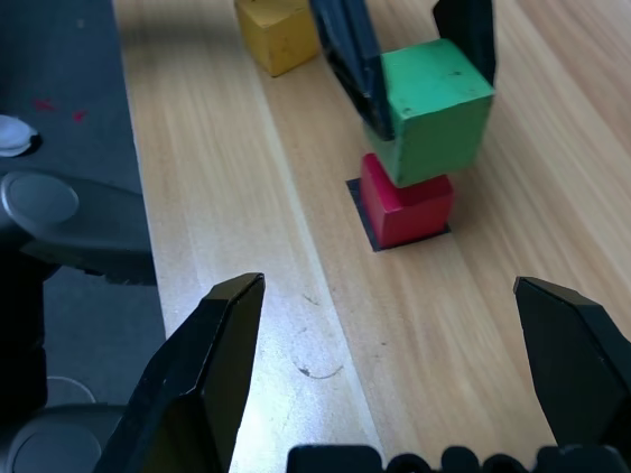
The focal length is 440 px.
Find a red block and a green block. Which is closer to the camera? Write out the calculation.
Red block: at (405, 215), depth ≈ 23.4 cm
Green block: at (439, 94), depth ≈ 17.8 cm
Compare the depths: 17.8 < 23.4
Closer: green block
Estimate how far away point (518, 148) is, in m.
0.29
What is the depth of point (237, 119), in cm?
30.3
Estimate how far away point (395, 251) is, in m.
0.26
